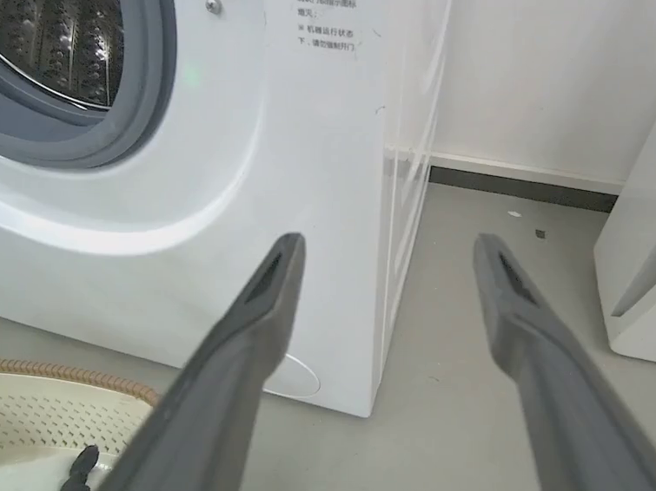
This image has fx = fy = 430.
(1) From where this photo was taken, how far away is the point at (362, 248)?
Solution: 310 mm.
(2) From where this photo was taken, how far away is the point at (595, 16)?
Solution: 562 mm.
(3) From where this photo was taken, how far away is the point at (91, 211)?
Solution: 422 mm.
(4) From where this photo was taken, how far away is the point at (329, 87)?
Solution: 230 mm.
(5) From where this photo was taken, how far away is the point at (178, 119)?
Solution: 311 mm.
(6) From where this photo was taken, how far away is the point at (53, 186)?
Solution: 415 mm.
